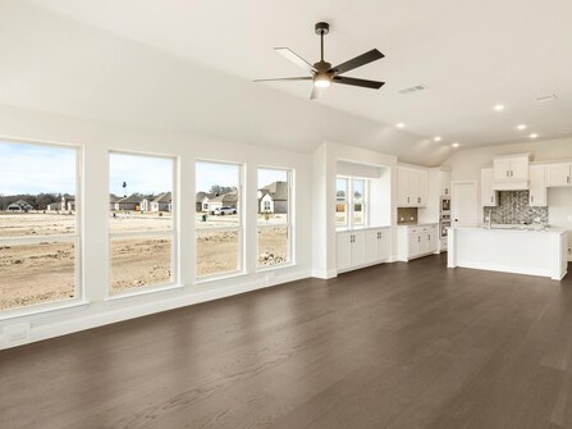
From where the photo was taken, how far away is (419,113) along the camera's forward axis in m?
5.97

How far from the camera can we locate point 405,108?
5.69 meters

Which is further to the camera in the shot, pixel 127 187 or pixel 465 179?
pixel 465 179

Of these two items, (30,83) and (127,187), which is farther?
(127,187)

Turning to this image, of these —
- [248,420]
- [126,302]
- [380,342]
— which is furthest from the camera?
[126,302]

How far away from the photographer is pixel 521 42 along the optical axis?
127 inches

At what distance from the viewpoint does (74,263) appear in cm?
432

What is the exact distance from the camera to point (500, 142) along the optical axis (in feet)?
27.9

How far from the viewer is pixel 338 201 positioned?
7.75 meters

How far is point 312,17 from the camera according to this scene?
2.92 m

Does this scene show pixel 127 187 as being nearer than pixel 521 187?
Yes

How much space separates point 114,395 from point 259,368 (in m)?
1.09

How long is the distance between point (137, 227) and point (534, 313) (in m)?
5.24

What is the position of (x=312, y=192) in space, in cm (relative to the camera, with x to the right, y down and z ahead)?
(56, -43, 684)

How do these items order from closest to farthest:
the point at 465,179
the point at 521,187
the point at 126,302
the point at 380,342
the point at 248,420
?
the point at 248,420
the point at 380,342
the point at 126,302
the point at 521,187
the point at 465,179

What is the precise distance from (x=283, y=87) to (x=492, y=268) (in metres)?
5.63

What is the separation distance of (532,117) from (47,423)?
25.2 ft

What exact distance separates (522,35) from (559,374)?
3.04 m

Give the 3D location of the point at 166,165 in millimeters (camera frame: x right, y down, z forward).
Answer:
(-1643, -691, 5071)

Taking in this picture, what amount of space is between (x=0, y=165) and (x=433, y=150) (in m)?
8.60

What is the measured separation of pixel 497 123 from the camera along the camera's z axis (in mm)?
6511

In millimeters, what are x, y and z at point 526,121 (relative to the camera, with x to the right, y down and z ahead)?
(4636, -1796, 6240)

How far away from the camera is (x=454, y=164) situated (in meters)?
9.62
